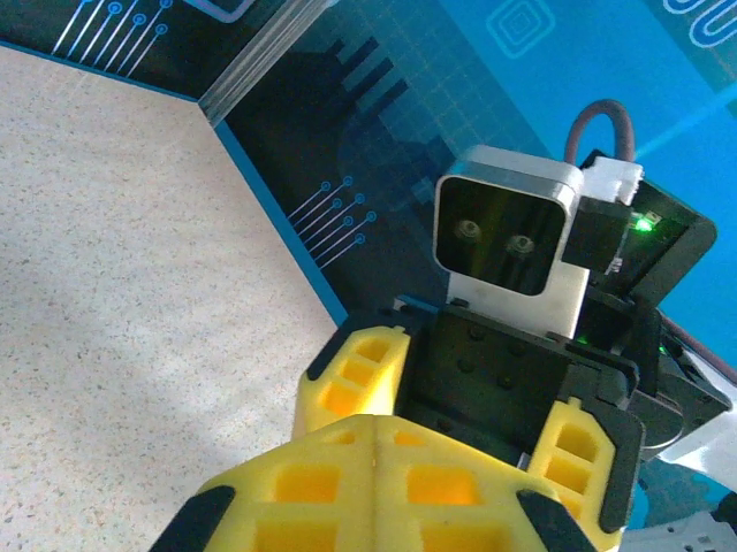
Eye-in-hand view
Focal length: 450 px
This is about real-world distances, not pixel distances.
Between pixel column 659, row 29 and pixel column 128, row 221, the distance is 0.692 m.
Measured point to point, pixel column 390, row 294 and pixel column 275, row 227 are 0.229 m apart.
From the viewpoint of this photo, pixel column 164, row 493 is 0.369 m away.
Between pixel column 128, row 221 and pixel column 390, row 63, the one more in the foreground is pixel column 128, row 221.
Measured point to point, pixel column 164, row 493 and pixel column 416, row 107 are 0.610 m apart.
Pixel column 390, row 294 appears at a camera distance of 0.766 m.
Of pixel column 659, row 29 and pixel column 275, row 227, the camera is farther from pixel column 275, row 227.
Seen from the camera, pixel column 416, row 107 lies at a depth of 0.704 m.
